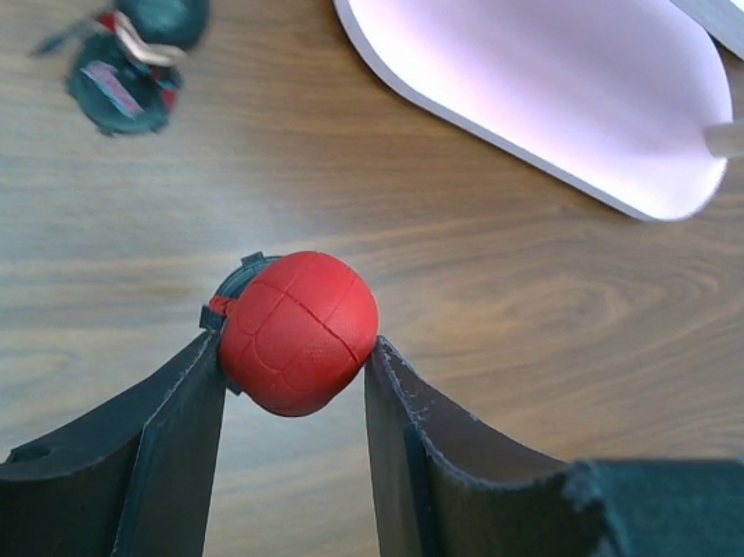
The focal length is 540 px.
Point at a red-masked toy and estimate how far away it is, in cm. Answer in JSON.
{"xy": [295, 331], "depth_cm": 11.9}
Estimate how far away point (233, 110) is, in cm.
31.3
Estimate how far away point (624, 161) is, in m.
0.413
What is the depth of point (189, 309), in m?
0.302
